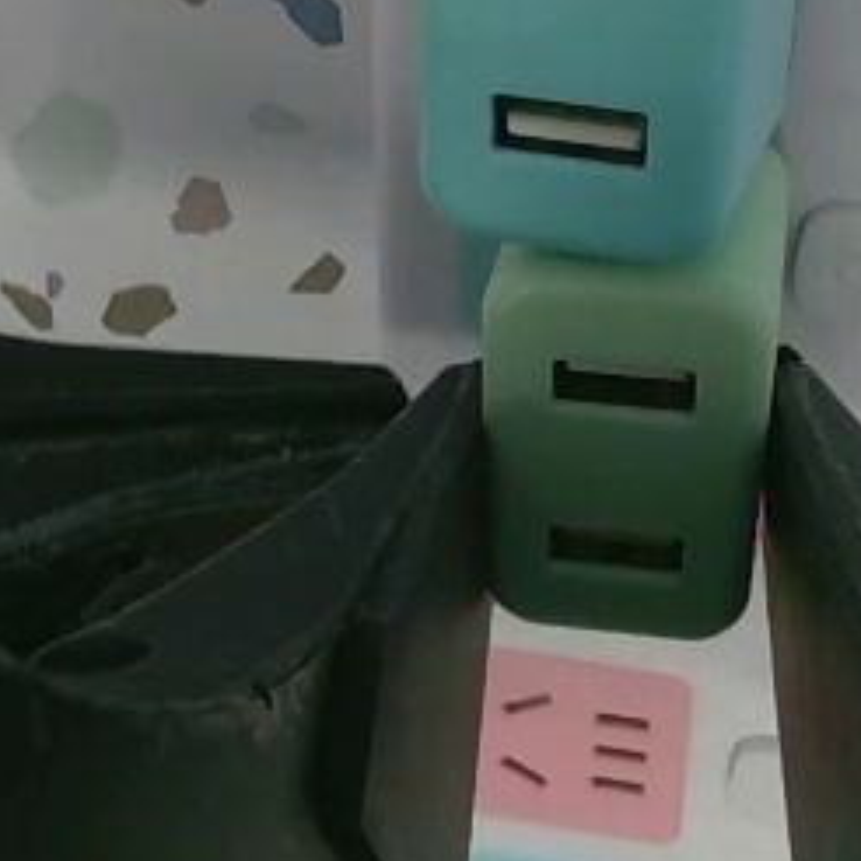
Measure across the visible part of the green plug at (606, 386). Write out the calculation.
Real size ~ 2.5 cm
Opposite edges: (485, 376), (771, 400)
Size in the image = sqrt((771 - 485)**2 + (400 - 376)**2) = 287 px
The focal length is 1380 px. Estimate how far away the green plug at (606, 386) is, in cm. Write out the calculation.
Depth = focal length * real size / size in the image = 1380 * 2.5 / 287 = 12.0 cm
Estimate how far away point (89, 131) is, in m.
0.205
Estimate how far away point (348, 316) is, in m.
0.212
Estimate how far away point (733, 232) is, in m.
0.124
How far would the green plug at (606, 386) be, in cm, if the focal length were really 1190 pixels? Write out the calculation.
Depth = focal length * real size / size in the image = 1190 * 2.5 / 287 = 10.4 cm
